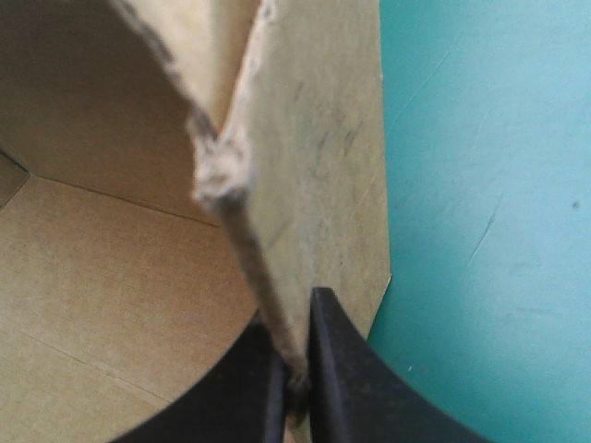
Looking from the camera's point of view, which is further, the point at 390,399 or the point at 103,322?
the point at 103,322

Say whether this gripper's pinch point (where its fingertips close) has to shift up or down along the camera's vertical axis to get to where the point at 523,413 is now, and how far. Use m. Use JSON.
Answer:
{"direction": "down", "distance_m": 0.059}

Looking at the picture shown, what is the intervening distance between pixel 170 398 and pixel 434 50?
24.2 cm

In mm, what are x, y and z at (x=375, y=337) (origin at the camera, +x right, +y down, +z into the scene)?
(41, 69, 231)

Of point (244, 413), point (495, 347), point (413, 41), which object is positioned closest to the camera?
point (244, 413)

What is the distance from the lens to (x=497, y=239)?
22.5 centimetres

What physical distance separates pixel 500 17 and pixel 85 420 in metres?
0.310

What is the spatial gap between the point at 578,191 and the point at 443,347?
98 millimetres

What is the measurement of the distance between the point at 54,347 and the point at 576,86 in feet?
0.980

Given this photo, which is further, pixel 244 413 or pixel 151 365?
pixel 151 365

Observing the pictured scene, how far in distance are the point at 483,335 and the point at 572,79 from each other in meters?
0.140

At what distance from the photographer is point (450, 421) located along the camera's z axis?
0.214 feet

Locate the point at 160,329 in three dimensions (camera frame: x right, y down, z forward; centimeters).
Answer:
(-6.7, 6.4, 22.7)

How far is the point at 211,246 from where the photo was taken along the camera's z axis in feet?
0.791

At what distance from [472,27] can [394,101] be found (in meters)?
0.063

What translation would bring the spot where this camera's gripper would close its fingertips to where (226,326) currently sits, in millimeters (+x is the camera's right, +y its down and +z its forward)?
(-34, 29, 99)

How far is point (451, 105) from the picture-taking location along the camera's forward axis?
26.2 centimetres

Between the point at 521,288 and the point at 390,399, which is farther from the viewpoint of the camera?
the point at 521,288

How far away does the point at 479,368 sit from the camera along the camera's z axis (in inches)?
8.21

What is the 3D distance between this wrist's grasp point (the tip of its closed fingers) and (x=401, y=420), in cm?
5.9

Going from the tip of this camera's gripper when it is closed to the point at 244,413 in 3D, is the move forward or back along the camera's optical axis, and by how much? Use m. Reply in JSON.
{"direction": "back", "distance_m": 0.057}

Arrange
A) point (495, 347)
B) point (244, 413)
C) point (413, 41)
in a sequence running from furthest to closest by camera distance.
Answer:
point (413, 41), point (495, 347), point (244, 413)

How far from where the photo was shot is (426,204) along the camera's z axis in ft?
0.807

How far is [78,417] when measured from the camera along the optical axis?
0.217m

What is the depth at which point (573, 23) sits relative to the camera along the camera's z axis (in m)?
0.251

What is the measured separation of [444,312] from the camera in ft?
0.732

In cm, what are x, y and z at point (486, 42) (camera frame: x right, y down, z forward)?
(11.2, -9.2, 26.8)
